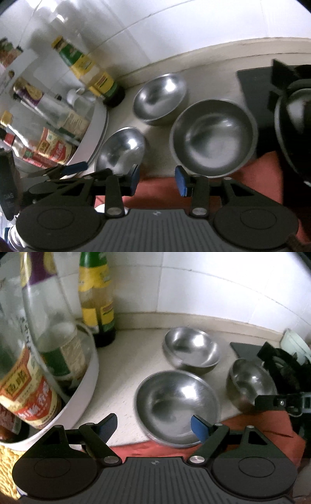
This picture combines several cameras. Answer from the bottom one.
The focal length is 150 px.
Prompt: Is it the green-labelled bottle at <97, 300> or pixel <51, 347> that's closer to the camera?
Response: pixel <51, 347>

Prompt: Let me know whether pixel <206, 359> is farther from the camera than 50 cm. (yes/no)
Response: no

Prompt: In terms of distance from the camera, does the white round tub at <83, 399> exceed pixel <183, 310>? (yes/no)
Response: no

